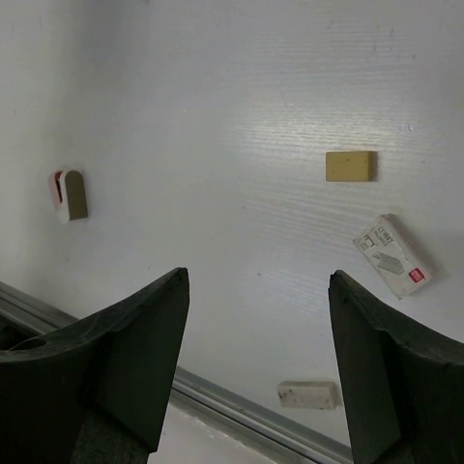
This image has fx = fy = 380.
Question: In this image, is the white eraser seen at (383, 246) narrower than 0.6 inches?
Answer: no

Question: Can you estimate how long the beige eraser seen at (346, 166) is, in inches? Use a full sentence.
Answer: Taking its longest dimension, the beige eraser seen at (346, 166) measures about 1.4 inches.

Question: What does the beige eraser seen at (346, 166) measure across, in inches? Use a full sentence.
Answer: The beige eraser seen at (346, 166) measures 0.8 inches across.

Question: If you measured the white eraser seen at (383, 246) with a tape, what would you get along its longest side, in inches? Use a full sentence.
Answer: The physical length of the white eraser seen at (383, 246) comes to roughly 2.1 inches.

